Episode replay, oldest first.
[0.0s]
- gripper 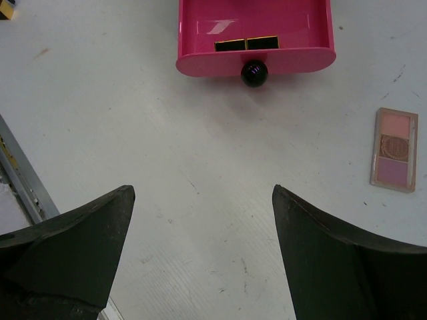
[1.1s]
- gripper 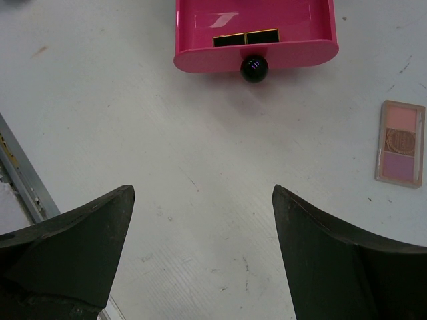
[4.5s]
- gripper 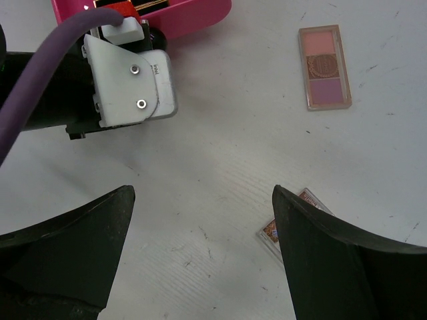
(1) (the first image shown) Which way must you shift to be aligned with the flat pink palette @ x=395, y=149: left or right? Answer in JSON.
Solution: {"answer": "right"}
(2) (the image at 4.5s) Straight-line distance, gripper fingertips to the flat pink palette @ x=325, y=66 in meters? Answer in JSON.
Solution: {"answer_m": 0.242}
